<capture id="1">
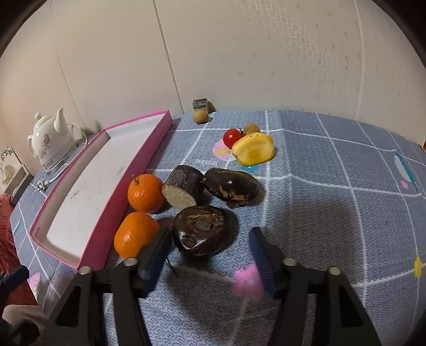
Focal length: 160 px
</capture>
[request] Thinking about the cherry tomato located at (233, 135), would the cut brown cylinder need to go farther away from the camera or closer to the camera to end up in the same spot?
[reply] farther
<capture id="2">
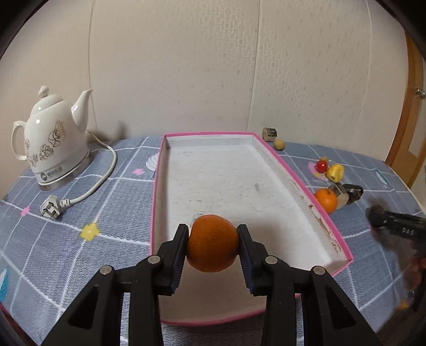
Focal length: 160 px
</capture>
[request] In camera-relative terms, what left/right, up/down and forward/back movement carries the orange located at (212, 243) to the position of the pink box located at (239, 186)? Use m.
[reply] right by 0.040; up by 0.033; forward by 0.140
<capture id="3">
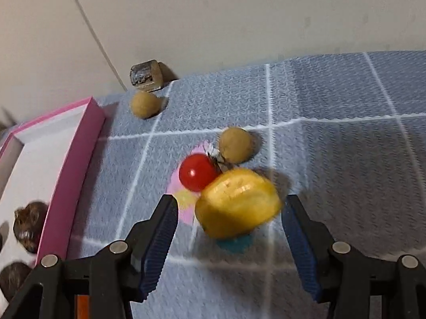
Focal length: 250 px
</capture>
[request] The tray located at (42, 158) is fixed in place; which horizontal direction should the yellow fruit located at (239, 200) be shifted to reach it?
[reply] left
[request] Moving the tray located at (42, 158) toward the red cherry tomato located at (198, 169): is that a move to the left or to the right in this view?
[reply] right
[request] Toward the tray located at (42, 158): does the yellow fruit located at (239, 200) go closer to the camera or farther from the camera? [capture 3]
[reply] farther
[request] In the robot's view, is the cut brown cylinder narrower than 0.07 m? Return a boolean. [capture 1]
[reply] True
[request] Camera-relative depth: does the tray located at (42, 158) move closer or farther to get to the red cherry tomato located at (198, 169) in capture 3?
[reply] closer
